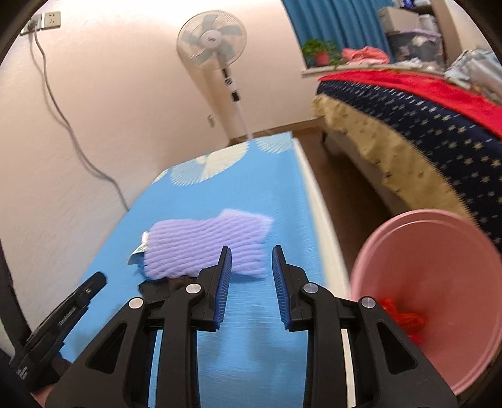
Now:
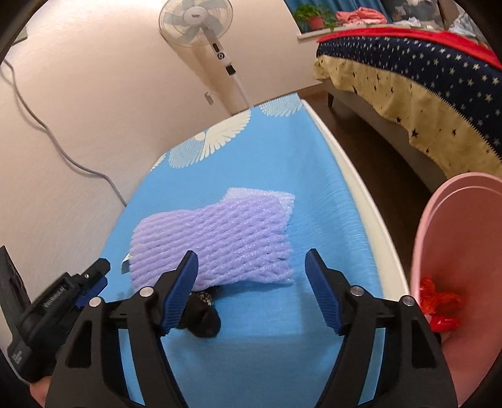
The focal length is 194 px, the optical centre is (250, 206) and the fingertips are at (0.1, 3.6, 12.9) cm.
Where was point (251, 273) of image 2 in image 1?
[235, 267]
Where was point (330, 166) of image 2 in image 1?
[301, 200]
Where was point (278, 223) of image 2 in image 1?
[258, 236]
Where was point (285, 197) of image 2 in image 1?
[266, 219]
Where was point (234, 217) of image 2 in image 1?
[227, 228]
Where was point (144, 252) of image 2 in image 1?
[158, 246]
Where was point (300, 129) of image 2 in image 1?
[286, 167]
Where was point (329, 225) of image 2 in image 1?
[294, 240]
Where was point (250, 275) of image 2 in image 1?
[235, 268]
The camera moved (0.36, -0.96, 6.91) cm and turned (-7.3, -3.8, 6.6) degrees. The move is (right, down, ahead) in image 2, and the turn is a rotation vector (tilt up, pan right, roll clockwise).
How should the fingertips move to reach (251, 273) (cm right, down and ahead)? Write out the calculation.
In image 1: (235, 267)
Lens distortion: small
With the camera's turn undone = (235, 267) rotated by (7.3, 3.8, -6.6) degrees = (254, 241)
Parallax in y = 241 − 273 = -32 px
Pixels from centre = 241 − 206 = 35 px
Depth = (focal length × move down − pixels from centre × move ahead) / parallax = (194 × (-0.96) − 35 × 6.91) / (-32) = (-186.24 − 241.85) / (-32) = -428.09 / (-32) = 13.4 cm
Right of the camera ≈ 0.0 cm
Down from the camera ≈ 4.8 cm
From the fingertips = (right, down, depth) − fingertips = (0.0, 4.8, 13.4) − (0.1, 3.6, 12.9) = (-0.1, 1.2, 0.5) cm
Would closing now pinch that exact spot? maybe
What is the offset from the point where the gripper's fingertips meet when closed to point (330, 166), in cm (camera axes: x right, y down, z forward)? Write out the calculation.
In image 1: (301, 200)
Lens distortion: too large to triangulate
Depth ≈ 18.7 cm
Right of the camera ≈ 8.3 cm
Down from the camera ≈ -4.1 cm
From the fingertips = (right, down, depth) − fingertips = (8.3, -4.1, 18.7) − (0.1, 3.6, 12.9) = (8.2, -7.7, 5.8) cm
Would closing now pinch that exact spot? no
